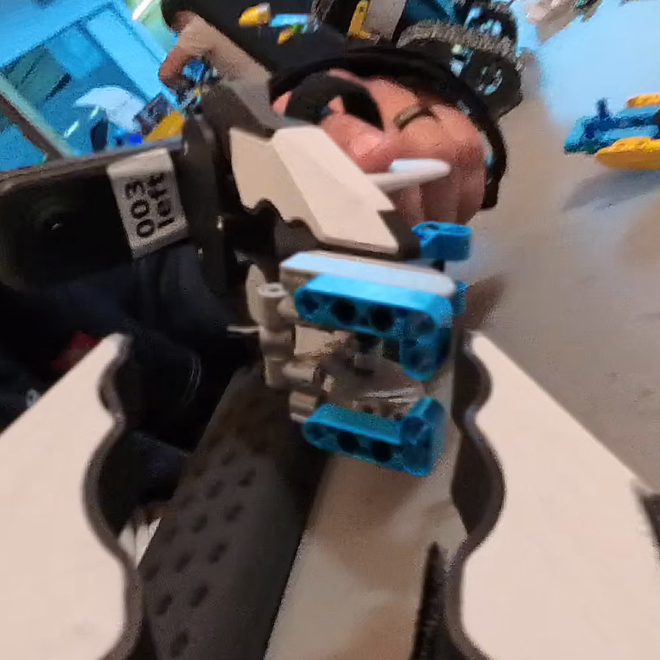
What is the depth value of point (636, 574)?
Around 78 millimeters.

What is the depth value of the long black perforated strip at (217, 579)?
Around 268 millimeters.

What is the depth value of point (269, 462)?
Around 315 millimeters.

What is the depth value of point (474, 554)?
Around 81 millimeters.

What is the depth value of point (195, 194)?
Around 285 millimeters.

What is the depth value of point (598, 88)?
Around 440 millimeters.

